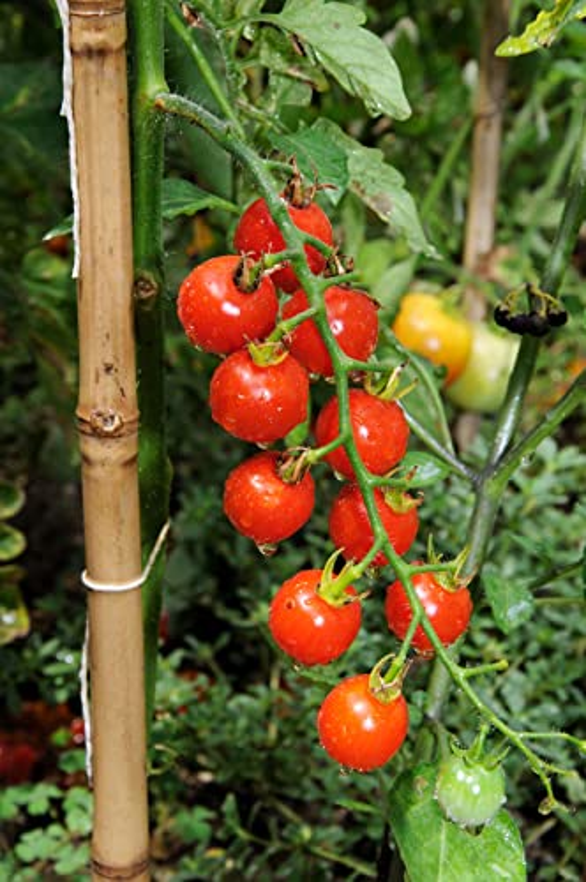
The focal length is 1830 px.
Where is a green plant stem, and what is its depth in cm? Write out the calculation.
Pixel: (346, 427)
Edges: (182, 99), (553, 803)
Size in the image = sqrt((553 - 182)^2 + (803 - 99)^2) = 796 px
True size ≈ 22.2 cm
Distance from the camera = focal length * true size / size in the image = 1830 * 22.2 / 796 = 51.0 cm
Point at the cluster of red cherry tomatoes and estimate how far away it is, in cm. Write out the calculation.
Pixel: (285, 475)
Edges: (247, 210), (385, 761)
Size in the image = sqrt((385 - 247)^2 + (761 - 210)^2) = 568 px
True size ≈ 15.8 cm
Distance from the camera = focal length * true size / size in the image = 1830 * 15.8 / 568 = 50.9 cm
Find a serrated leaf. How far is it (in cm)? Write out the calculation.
Pixel: (380, 187)
Edges: (322, 119), (433, 256)
Size in the image = sqrt((433 - 322)^2 + (256 - 119)^2) = 176 px
True size ≈ 5.9 cm
Distance from the camera = focal length * true size / size in the image = 1830 * 5.9 / 176 = 61.3 cm
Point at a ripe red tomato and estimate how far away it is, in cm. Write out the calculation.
Pixel: (225, 307)
Edges: (179, 291), (274, 325)
Size in the image = sqrt((274 - 179)^2 + (325 - 291)^2) = 101 px
True size ≈ 2.8 cm
Distance from the camera = focal length * true size / size in the image = 1830 * 2.8 / 101 = 50.7 cm
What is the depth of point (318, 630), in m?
0.507
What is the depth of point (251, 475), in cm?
51.3
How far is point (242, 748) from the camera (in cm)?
78.0
